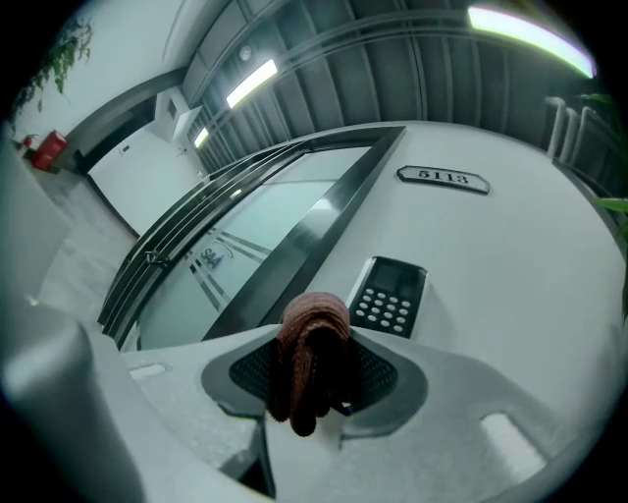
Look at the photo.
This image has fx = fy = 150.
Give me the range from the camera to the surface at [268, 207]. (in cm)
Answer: 61.6cm.
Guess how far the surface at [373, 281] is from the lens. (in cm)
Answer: 16.6cm.
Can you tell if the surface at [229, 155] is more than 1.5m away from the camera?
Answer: Yes.
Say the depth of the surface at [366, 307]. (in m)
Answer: 0.149m.
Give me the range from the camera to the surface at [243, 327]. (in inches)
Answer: 6.8in.
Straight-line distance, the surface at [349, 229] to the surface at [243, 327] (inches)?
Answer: 9.7in.
